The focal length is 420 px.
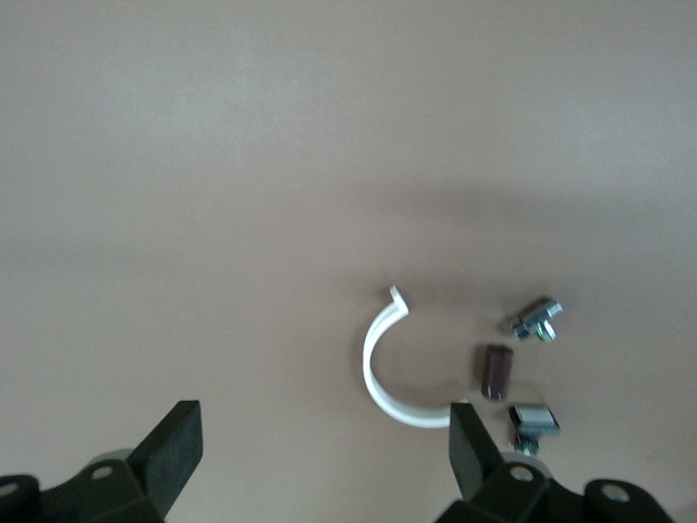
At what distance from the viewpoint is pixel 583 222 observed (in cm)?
46.5

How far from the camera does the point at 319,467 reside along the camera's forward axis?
554mm

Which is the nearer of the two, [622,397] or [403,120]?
[403,120]

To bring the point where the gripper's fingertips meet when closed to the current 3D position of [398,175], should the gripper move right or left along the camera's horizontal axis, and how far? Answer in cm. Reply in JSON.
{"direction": "right", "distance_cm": 6.0}

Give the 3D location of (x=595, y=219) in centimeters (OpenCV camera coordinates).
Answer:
(26.9, -5.2, 46.4)

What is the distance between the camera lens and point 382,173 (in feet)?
1.492

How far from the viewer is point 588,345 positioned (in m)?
0.504

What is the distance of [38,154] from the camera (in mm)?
453

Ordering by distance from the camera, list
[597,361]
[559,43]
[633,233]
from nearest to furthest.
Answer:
1. [559,43]
2. [633,233]
3. [597,361]

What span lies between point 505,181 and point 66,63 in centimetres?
47.4

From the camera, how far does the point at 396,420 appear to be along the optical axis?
0.533m

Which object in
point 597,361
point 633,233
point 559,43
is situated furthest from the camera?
point 597,361

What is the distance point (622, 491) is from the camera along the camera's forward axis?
9.2 cm

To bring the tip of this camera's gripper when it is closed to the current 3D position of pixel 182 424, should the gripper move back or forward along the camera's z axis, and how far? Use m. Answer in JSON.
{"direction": "back", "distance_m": 0.030}

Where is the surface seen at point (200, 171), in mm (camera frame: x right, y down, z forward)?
(-164, -102, 456)

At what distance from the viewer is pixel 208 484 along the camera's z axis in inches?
22.19

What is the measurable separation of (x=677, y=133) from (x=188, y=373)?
614 mm

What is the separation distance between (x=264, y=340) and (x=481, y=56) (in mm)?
392

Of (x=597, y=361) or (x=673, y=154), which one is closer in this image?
(x=673, y=154)

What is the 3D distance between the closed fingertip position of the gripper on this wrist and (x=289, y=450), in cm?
42.8

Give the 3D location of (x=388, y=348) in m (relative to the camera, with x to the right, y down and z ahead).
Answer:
(0.044, 0.098, 0.508)

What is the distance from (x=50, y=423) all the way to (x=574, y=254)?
2.233 ft

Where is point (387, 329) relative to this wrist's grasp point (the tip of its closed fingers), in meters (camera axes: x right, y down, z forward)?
(0.052, 0.013, 0.337)

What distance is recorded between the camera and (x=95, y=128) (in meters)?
0.445

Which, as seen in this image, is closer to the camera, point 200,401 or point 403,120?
point 403,120

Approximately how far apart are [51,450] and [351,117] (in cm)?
57.3

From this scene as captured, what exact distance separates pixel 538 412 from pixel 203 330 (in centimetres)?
41.8
